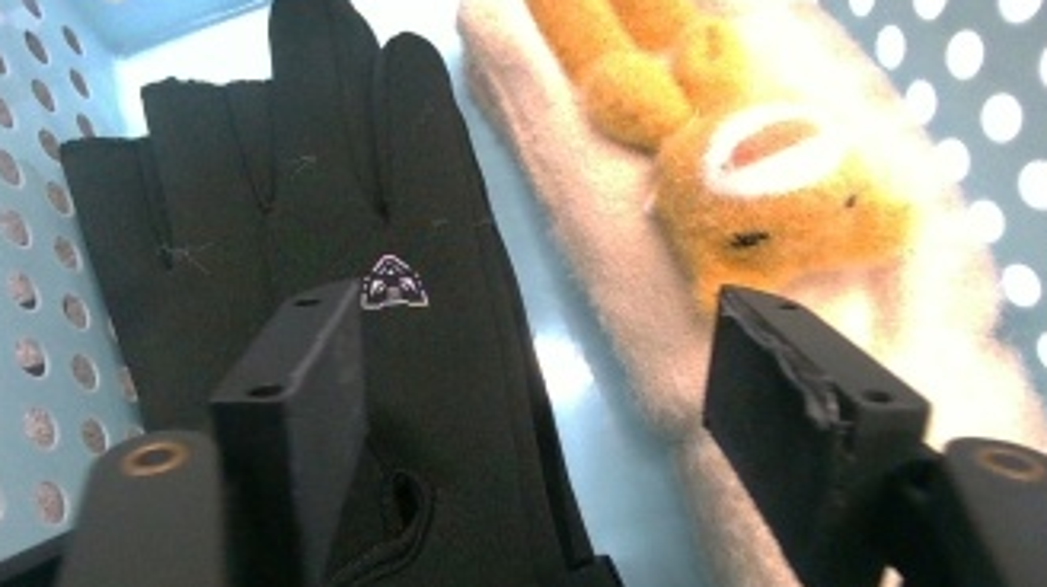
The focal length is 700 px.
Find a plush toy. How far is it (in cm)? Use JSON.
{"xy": [831, 221], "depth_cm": 12.3}
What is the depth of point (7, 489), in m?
0.123
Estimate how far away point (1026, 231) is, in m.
0.134
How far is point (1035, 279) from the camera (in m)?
0.135
